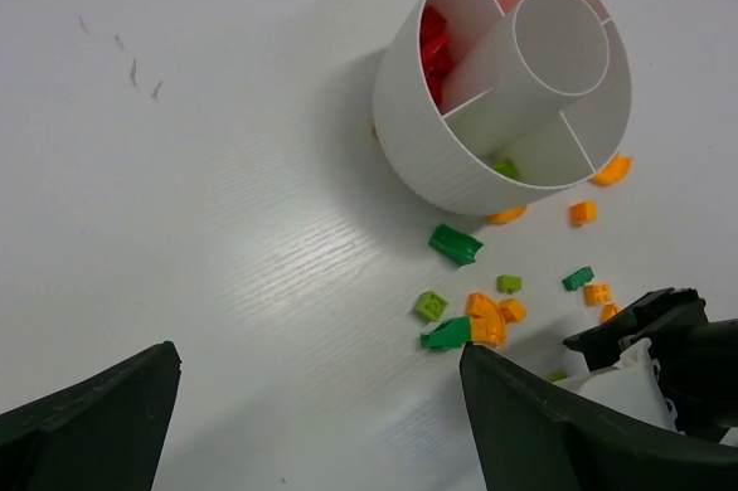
In the left-right direction, how far is the small orange brick seen at [584, 212] from the fingers in centimeters?

right: 20.2

What is the depth value of the small orange brick seen at [584, 212] in centimeters? Leave out the unit.

38.8

